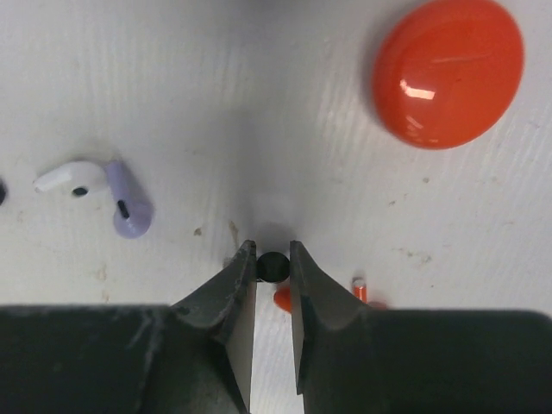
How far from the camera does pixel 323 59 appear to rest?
12.3cm

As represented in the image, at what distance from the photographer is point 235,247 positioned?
0.503 feet

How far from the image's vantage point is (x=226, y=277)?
3.97 inches

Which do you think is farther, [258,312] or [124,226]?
[258,312]

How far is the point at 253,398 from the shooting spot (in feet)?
0.631

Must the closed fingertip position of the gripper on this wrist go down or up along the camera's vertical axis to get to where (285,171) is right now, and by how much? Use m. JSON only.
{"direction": "up", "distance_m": 0.033}

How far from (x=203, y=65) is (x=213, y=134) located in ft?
0.085

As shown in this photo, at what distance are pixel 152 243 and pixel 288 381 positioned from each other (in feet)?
0.356

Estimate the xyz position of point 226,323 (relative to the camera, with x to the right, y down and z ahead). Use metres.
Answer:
(-0.010, 0.022, 0.064)

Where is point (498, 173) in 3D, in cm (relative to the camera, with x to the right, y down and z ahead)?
(9.3, -1.5, 14.1)

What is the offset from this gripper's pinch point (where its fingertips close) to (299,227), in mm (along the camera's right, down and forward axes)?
(11, -10, 0)

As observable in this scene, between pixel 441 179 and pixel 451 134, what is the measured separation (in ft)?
0.097

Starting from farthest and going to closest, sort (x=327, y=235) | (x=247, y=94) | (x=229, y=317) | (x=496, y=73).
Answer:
(x=327, y=235)
(x=247, y=94)
(x=496, y=73)
(x=229, y=317)

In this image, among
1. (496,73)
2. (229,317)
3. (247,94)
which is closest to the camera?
(229,317)

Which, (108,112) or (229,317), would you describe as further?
(108,112)

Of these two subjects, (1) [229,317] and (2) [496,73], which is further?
(2) [496,73]

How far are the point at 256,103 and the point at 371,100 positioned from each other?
1.74 inches

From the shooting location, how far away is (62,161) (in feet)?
0.449

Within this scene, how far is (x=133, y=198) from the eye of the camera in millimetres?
142

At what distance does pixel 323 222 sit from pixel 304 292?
0.063 metres

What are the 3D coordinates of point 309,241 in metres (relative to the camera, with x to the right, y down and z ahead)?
(0.014, 0.015, 0.153)

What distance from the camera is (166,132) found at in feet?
0.435

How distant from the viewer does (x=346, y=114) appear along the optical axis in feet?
0.428

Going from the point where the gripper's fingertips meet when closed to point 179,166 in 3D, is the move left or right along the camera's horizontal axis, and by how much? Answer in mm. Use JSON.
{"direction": "left", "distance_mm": 39}

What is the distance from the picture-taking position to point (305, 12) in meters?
0.117

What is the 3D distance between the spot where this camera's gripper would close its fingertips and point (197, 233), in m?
0.035

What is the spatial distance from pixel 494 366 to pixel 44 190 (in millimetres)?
159
